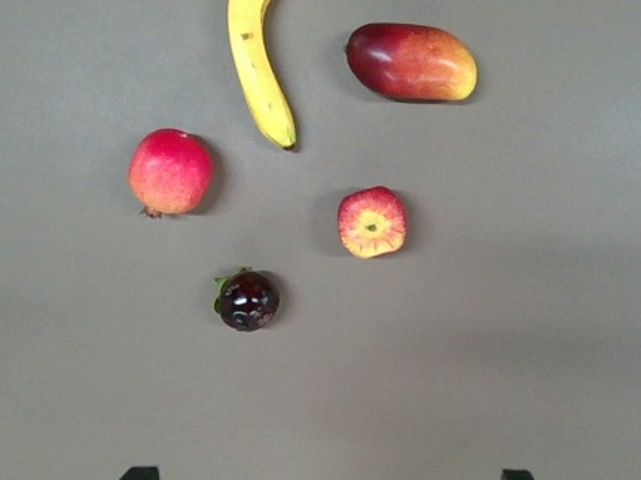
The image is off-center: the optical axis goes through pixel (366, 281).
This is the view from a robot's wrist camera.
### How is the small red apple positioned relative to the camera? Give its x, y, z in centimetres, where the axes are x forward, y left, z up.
52.5, -0.7, 5.5

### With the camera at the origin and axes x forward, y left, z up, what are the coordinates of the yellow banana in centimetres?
52.8, 9.8, 21.9

